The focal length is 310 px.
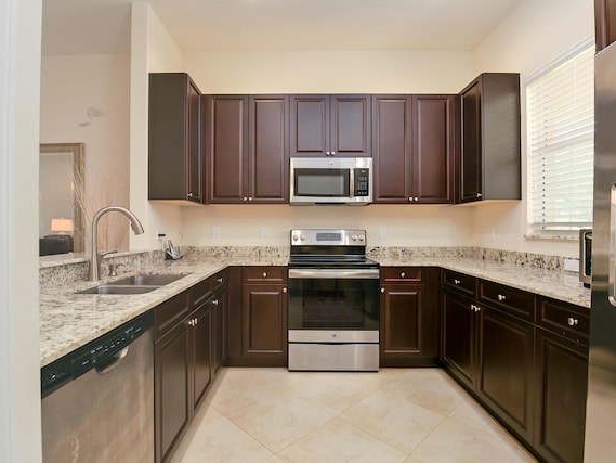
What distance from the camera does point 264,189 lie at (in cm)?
295

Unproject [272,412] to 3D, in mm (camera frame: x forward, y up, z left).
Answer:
(2053, -1189, 238)

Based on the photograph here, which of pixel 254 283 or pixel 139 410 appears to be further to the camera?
pixel 254 283

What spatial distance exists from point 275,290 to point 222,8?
2.38m

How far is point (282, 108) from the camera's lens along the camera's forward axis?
2.93 m

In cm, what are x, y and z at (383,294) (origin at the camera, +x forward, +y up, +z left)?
(271, -54, -65)

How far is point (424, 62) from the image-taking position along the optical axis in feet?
10.8

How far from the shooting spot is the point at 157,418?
1.38 meters

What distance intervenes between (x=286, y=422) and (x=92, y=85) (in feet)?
11.9

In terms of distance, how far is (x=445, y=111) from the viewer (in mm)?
2958

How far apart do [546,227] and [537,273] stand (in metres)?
0.47

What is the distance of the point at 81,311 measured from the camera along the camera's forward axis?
1147mm

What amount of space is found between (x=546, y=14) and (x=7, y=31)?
3118mm

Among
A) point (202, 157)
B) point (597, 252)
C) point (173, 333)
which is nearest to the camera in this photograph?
point (597, 252)

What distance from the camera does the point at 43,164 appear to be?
3287mm

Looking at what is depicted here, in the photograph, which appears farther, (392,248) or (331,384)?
(392,248)

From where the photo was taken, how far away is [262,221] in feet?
10.7

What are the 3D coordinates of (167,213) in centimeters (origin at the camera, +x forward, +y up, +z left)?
(290, 17, 132)

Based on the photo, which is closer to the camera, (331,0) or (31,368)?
(31,368)

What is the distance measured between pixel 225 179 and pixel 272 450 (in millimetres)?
2161

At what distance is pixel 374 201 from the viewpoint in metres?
2.97

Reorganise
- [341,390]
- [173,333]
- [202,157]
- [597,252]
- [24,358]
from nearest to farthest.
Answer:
[24,358] < [597,252] < [173,333] < [341,390] < [202,157]

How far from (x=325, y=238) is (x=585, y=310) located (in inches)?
81.3
